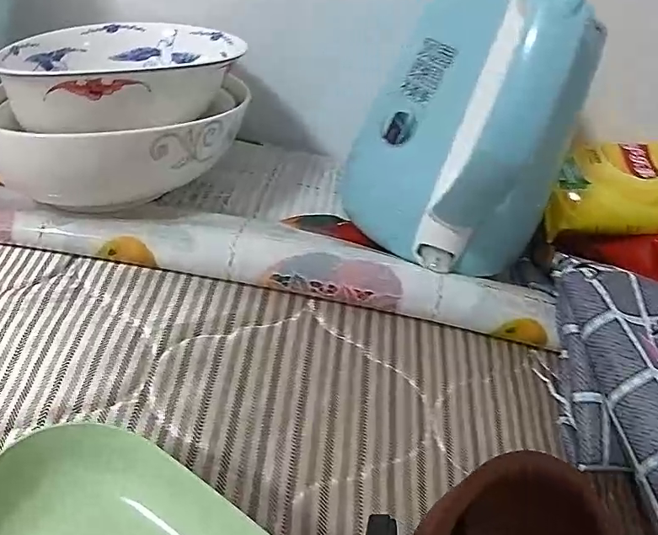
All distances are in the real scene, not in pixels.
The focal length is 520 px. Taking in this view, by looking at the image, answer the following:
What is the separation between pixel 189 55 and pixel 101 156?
0.160 metres

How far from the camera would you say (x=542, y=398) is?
293 mm

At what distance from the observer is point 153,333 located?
0.883 feet

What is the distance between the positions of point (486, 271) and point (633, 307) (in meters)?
0.103

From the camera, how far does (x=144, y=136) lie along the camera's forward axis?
26.7 centimetres

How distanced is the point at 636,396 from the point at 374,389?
14.3cm

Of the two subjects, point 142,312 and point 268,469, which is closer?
point 268,469

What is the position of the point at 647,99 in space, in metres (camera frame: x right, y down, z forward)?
(0.285, -0.179, 0.408)

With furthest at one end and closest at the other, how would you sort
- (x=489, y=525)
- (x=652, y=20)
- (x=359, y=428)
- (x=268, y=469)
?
(x=652, y=20)
(x=359, y=428)
(x=268, y=469)
(x=489, y=525)

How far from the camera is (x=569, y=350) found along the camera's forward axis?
11.15 inches

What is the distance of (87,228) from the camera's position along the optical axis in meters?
0.292

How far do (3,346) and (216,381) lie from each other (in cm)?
12.5

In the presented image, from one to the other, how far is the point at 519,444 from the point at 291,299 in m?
0.157

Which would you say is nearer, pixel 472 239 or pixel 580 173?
pixel 472 239

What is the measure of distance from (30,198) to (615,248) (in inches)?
16.91

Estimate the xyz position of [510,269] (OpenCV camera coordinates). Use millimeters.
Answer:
(132, -2, 366)

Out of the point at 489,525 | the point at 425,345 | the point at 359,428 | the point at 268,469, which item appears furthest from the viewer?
the point at 425,345

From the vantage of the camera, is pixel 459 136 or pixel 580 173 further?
pixel 580 173

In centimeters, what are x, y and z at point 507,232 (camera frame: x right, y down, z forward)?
(11.7, -2.7, 33.1)

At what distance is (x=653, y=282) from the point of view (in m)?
0.302

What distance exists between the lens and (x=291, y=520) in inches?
8.05

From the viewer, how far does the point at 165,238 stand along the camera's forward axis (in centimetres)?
29.3

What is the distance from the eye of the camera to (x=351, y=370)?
10.94 inches
